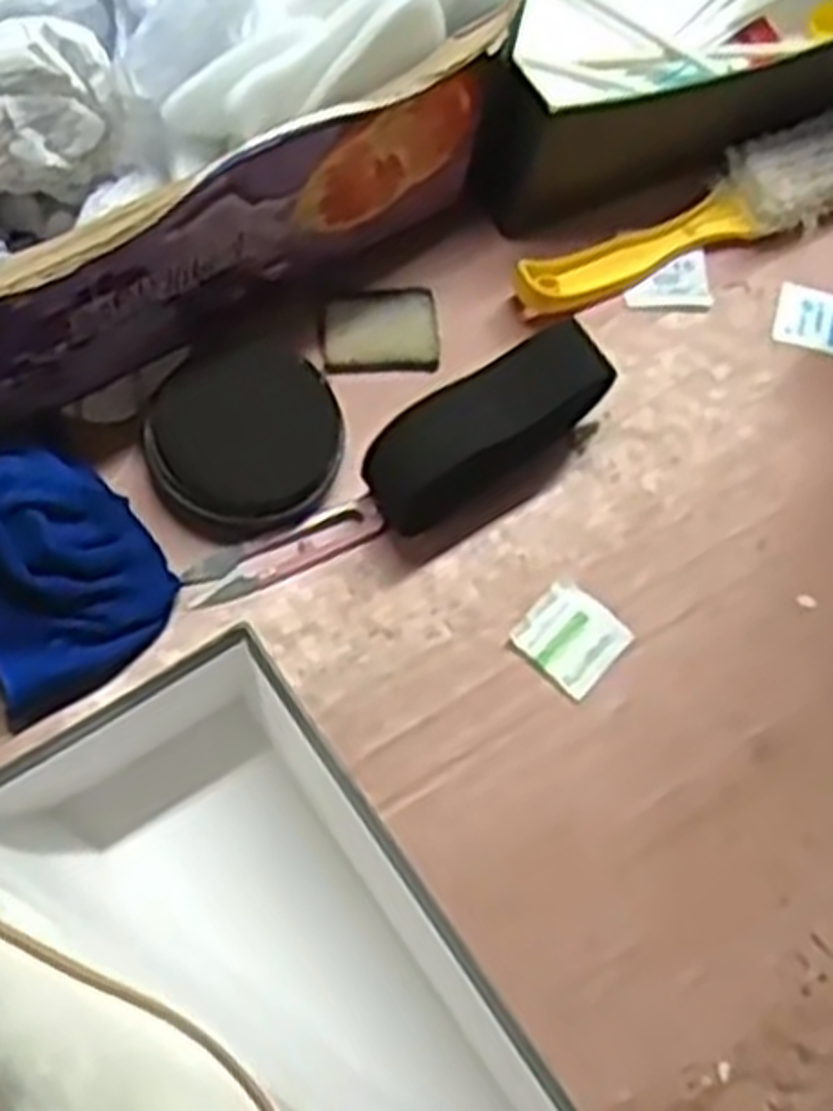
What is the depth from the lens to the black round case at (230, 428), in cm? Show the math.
Edges: (141, 440), (344, 440)
Real size across the line of sight ≈ 9.7 cm
Size in the image = 344 - 141 = 203 px
Focal length ≈ 1390 px
Depth = focal length · real size / size in the image = 1390 · 9.7 / 203 = 66.4 cm
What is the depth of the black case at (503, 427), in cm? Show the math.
Edges: (371, 499), (596, 344)
Real size across the line of sight ≈ 12.9 cm
Size in the image = √((596 - 371)² + (499 - 344)²) = 273 px
Depth = focal length · real size / size in the image = 1390 · 12.9 / 273 = 65.7 cm
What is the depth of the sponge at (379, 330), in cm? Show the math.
Edges: (319, 330), (439, 330)
Real size across the line of sight ≈ 6.1 cm
Size in the image = 439 - 319 = 120 px
Depth = focal length · real size / size in the image = 1390 · 6.1 / 120 = 70.7 cm
